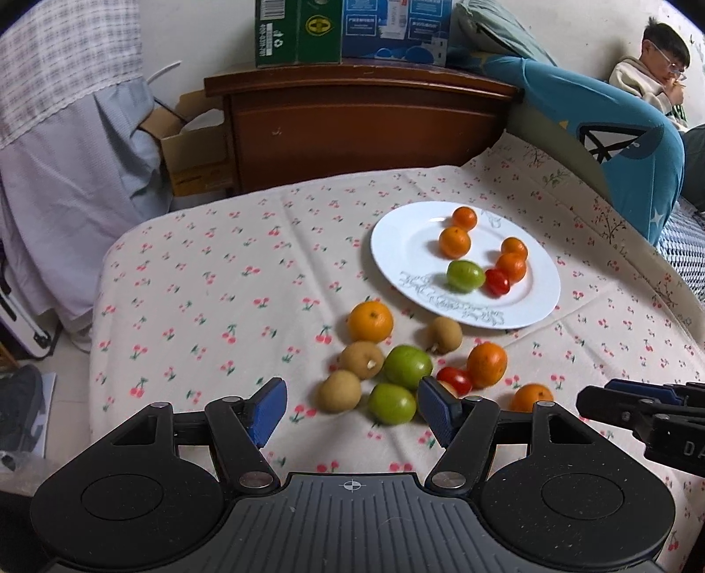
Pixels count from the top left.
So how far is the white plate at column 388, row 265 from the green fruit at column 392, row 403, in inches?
about 5.6 inches
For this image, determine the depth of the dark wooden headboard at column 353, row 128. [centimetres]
about 43.7 centimetres
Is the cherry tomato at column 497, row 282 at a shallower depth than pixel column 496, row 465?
no
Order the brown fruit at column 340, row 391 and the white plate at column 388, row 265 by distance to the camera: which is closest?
the brown fruit
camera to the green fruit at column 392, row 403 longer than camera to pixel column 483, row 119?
no
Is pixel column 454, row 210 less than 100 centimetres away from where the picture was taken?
yes
